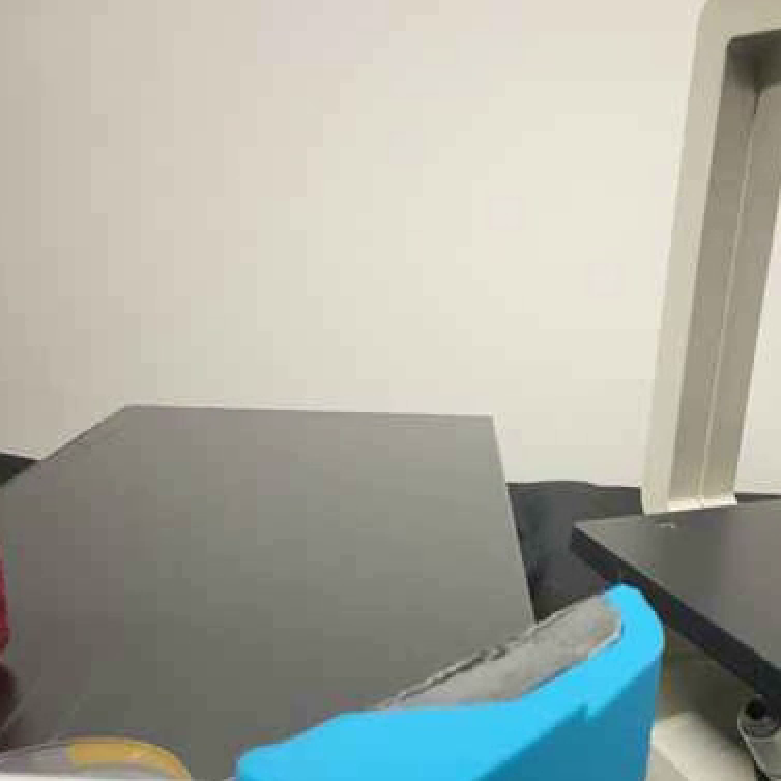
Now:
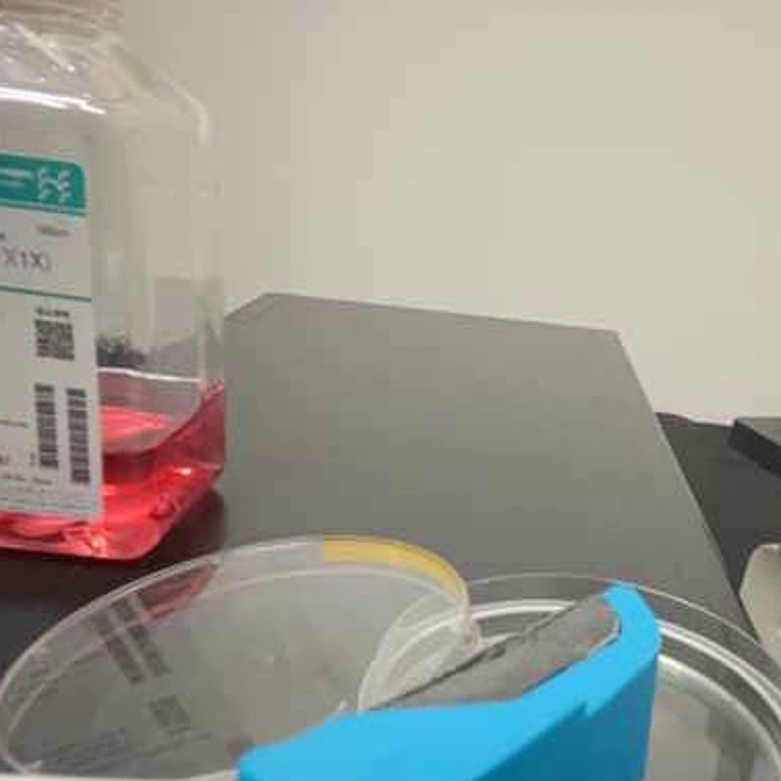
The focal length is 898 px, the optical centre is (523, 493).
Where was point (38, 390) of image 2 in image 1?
out of view
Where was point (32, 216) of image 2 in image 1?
out of view
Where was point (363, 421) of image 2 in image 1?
[194, 555]
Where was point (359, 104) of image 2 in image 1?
[239, 198]
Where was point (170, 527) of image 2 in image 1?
out of view
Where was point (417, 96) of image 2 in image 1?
[297, 187]
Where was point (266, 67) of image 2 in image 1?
[140, 168]
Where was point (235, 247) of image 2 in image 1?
[121, 347]
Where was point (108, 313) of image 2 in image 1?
out of view
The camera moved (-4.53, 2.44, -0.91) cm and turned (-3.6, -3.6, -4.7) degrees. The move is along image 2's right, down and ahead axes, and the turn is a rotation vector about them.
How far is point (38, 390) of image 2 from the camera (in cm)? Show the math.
In image 1: out of view, so can't triangulate
Estimated depth ≈ 23.4 cm
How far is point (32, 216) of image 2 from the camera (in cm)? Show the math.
In image 1: out of view, so can't triangulate
Estimated depth ≈ 21.7 cm
